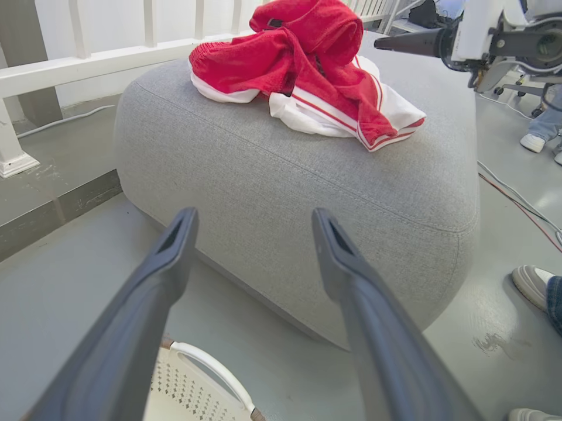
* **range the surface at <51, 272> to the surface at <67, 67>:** 16 inches
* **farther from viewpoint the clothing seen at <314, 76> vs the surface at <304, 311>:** The surface at <304, 311>
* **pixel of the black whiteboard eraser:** Not in the image
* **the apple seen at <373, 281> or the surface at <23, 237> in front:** Not in view
